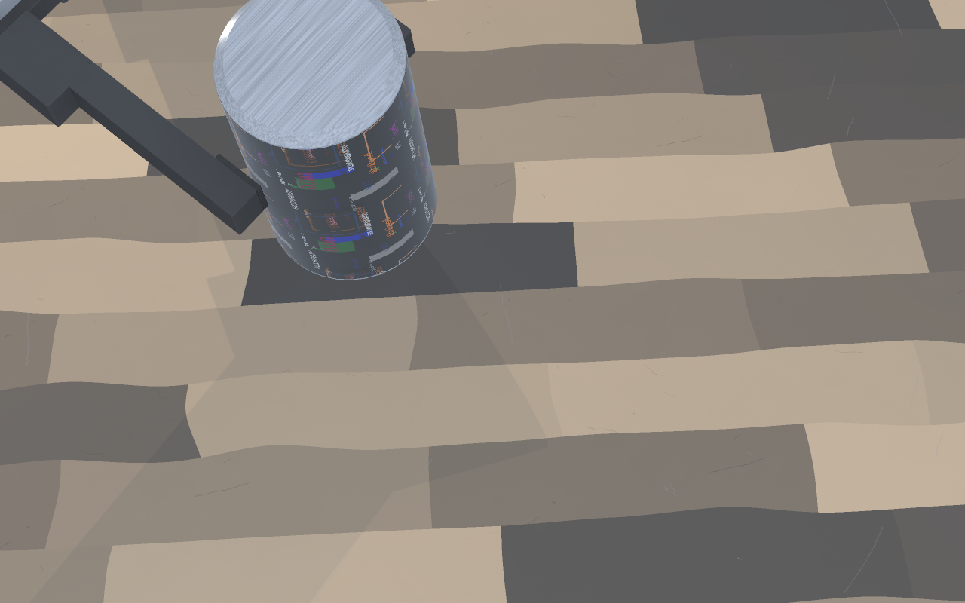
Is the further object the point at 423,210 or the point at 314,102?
the point at 423,210

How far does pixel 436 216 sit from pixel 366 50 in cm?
31.1

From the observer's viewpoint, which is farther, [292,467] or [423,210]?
[292,467]

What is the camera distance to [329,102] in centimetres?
67.7

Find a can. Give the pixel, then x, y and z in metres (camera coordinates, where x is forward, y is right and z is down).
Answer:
(329, 130), at (0.674, -0.051, -0.057)

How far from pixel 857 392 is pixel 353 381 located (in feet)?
0.737

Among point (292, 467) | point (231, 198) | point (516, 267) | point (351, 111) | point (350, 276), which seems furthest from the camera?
point (516, 267)

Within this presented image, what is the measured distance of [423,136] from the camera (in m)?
0.741

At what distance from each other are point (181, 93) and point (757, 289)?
32.9 centimetres

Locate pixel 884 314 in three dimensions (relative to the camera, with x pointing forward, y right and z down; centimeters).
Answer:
(93.4, 18.5, 0.6)

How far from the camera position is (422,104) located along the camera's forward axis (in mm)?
1057

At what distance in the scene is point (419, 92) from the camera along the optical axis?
41.92 inches

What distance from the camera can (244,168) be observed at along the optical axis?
1.023m

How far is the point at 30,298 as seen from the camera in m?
0.956

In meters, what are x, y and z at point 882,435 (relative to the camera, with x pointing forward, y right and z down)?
(0.879, 0.174, 0.058)

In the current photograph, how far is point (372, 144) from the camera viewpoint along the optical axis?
68.9cm

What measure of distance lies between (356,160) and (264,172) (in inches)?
1.46

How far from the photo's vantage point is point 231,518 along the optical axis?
0.854 m
